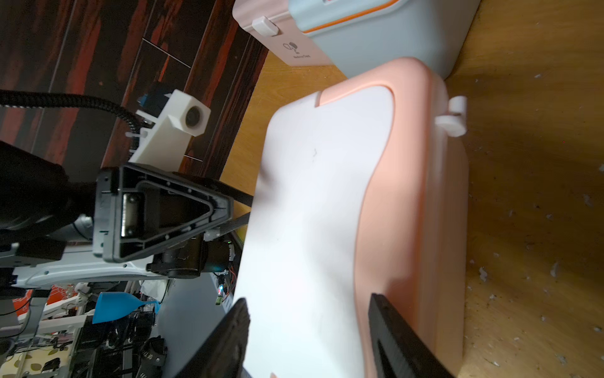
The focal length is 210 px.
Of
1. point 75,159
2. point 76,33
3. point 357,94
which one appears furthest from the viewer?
point 75,159

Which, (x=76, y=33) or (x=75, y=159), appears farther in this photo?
(x=75, y=159)

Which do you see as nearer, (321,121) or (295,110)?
(321,121)

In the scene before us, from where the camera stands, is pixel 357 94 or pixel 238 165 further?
pixel 238 165

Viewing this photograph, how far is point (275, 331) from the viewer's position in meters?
0.14

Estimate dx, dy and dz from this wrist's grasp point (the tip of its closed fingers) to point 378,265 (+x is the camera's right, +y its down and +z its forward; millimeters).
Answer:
(35, -15, 9)

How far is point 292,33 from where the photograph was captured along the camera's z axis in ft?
1.17

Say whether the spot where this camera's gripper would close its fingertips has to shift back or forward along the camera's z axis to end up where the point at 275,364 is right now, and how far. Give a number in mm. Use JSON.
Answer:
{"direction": "forward", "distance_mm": 41}

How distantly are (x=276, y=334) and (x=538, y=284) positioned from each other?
0.21 m

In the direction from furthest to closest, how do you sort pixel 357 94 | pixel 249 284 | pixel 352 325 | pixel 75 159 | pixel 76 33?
pixel 75 159 > pixel 76 33 > pixel 249 284 > pixel 357 94 > pixel 352 325

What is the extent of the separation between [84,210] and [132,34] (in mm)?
522

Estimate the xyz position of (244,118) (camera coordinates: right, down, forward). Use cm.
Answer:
(-18.4, -19.3, 63.4)

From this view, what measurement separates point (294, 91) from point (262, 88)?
6.42 inches

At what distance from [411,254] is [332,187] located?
0.06 meters

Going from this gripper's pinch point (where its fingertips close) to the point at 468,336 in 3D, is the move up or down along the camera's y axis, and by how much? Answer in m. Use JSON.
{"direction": "down", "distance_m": 0.073}

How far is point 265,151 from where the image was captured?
0.20 metres

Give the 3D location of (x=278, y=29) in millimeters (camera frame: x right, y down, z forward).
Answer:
(-47, -251, 360)

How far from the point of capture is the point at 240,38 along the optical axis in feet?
2.14

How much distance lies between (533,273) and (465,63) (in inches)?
8.31

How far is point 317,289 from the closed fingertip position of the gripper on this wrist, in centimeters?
3.1

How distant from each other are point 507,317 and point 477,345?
34mm

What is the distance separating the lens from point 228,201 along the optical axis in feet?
0.51

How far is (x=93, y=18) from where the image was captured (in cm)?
46.7

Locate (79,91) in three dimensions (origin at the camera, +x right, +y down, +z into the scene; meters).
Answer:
(-0.527, -0.208, 0.490)

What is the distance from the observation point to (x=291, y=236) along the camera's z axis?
5.94 inches

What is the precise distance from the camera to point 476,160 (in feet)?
0.70

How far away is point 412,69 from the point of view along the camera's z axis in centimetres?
11.7
